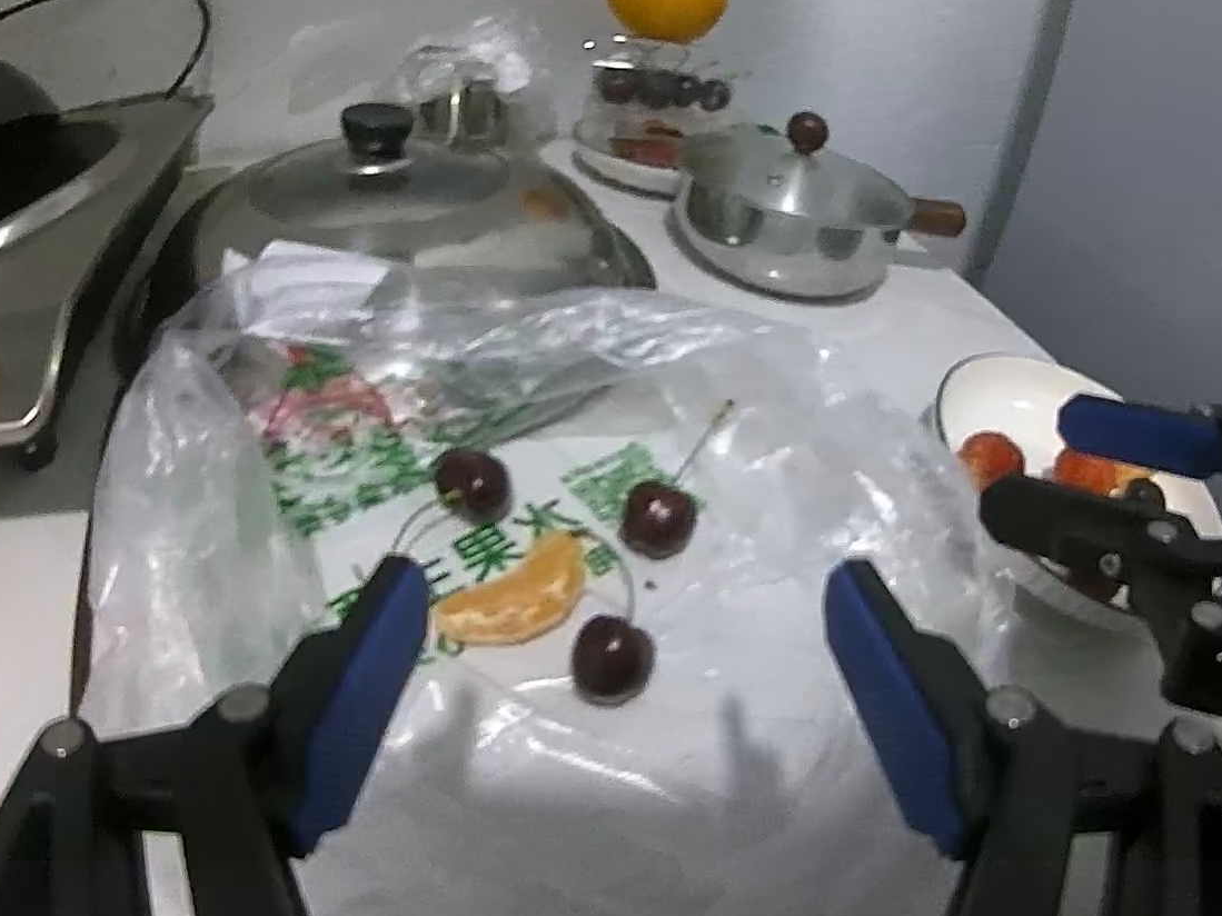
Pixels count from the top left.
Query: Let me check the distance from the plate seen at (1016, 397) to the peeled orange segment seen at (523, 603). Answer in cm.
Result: 29.6 cm
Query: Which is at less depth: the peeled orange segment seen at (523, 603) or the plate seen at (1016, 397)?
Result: the peeled orange segment
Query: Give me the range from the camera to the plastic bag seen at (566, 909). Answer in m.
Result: 0.144 m
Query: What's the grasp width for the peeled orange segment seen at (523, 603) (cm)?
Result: 2.3 cm
